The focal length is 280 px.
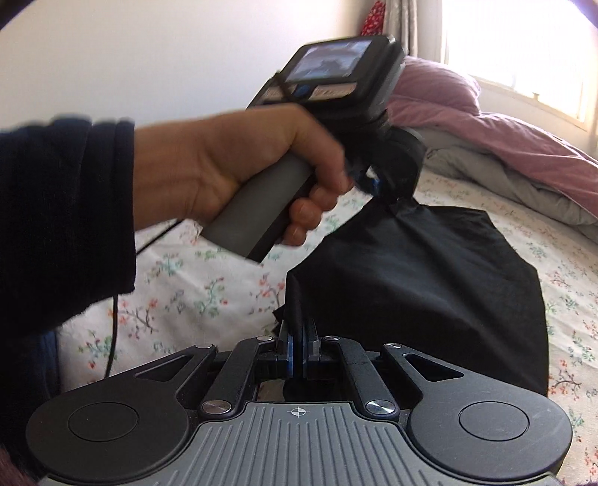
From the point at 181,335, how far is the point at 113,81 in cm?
138.4

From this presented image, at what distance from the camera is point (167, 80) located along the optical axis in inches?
42.72

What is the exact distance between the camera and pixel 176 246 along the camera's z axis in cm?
29.5

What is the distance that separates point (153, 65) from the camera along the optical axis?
3.247 feet

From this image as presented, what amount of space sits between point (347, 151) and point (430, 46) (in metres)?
2.55

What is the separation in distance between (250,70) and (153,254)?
1.60 meters

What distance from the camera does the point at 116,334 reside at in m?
0.19

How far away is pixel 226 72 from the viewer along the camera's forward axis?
1296mm

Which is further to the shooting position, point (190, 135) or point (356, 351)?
point (190, 135)

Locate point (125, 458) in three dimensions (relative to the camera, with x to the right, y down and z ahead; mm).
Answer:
(-33, 38, 35)

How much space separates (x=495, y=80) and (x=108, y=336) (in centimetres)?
271.9

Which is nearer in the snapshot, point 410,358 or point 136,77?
point 410,358

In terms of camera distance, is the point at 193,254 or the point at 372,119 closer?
the point at 372,119

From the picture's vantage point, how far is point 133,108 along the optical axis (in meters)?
1.04

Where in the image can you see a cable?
[115,322]

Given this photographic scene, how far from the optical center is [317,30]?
155.5 cm

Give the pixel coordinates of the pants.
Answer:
(422, 284)

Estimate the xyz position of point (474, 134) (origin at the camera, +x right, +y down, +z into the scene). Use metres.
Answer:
(0.412, -0.296, 0.520)

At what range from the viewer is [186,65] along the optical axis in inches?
43.73
